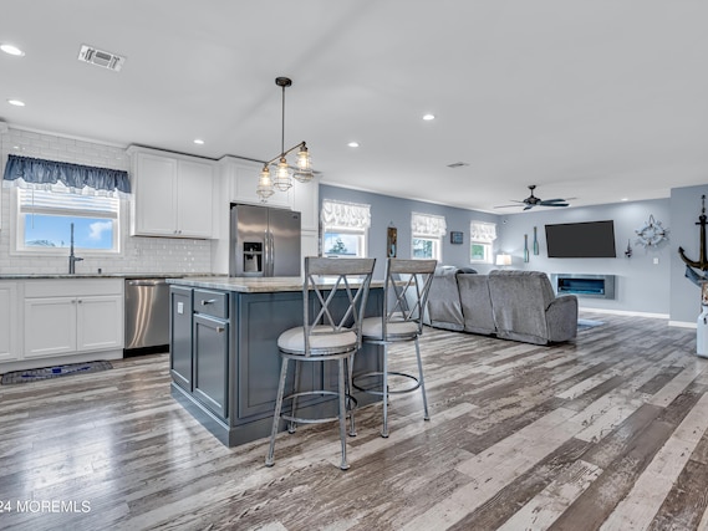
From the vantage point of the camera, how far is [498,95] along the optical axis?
320cm

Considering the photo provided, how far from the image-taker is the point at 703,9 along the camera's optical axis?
2.09 meters

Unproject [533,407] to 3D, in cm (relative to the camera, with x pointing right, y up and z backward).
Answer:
(129, -102, -280)

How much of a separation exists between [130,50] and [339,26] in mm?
1403

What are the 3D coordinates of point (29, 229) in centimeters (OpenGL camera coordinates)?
(-346, 38, -431)

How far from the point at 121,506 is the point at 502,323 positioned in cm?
473

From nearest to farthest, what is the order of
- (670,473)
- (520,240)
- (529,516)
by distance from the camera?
(529,516)
(670,473)
(520,240)

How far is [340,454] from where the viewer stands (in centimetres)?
213

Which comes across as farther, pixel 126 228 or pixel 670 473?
pixel 126 228

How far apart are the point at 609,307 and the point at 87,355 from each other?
363 inches

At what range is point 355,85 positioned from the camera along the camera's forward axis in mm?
3061

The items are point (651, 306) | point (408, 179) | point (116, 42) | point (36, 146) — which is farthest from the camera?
point (651, 306)

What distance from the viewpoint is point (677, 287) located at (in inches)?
261

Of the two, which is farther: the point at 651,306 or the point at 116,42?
the point at 651,306

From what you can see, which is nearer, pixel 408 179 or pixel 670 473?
pixel 670 473

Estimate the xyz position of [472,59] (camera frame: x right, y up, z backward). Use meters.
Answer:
(0.81, 1.40, -2.66)

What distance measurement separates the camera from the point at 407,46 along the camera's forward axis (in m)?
2.52

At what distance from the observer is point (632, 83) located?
2.96 m

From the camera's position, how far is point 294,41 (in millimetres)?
2494

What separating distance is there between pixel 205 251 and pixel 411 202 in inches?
173

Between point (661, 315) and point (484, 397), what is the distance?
673 cm

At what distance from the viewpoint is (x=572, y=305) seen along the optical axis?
5.15m

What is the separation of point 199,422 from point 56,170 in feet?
11.3
